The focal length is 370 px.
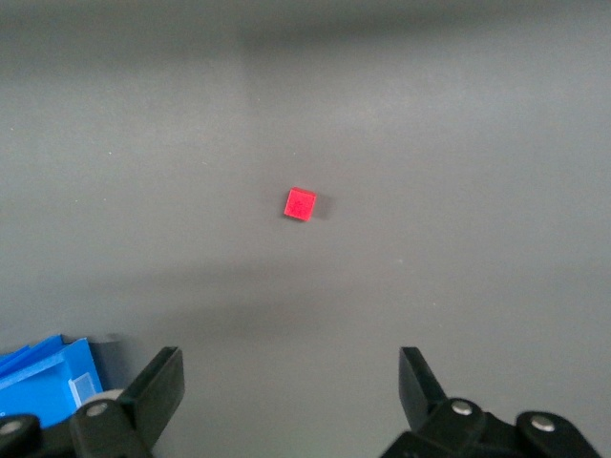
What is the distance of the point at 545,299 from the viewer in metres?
0.55

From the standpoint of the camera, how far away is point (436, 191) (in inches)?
20.78

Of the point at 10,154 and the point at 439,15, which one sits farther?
the point at 10,154

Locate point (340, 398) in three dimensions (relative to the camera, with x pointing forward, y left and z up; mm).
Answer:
(596, -52, -272)

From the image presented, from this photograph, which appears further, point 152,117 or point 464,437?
point 152,117

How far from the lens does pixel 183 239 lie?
555 mm

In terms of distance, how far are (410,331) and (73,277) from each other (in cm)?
53.1

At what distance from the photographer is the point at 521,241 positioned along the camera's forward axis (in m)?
0.54

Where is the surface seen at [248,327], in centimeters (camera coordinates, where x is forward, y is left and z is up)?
(57.8, 9.3, -15.2)

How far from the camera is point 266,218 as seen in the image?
0.55 meters

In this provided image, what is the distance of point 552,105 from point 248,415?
65.4cm

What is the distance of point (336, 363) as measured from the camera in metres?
0.58

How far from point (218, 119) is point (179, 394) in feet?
1.44

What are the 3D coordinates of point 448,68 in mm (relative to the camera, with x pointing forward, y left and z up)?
(496, -190, 220)

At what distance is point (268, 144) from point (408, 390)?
1.445 feet

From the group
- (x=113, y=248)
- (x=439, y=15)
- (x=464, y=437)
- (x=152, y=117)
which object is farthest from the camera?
(x=113, y=248)

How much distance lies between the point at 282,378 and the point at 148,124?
437mm

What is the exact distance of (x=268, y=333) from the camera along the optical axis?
57.9 cm

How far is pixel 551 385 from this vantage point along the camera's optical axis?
579 millimetres

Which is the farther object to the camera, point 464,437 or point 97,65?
point 97,65

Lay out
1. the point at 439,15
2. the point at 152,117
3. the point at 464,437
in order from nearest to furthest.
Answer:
the point at 464,437 → the point at 439,15 → the point at 152,117

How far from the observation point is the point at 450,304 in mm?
559

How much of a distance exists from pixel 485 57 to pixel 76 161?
595 millimetres
